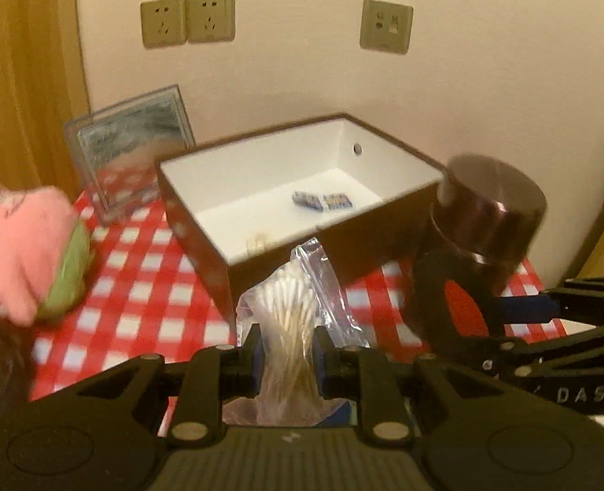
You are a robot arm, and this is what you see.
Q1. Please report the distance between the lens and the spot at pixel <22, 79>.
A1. 34.4 cm

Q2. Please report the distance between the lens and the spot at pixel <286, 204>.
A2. 55.4 cm

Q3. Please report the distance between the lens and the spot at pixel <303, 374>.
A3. 13.6 cm

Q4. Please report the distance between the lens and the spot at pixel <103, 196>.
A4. 47.3 cm

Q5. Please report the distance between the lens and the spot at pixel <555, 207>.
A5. 70.3 cm

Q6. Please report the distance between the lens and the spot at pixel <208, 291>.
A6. 40.7 cm

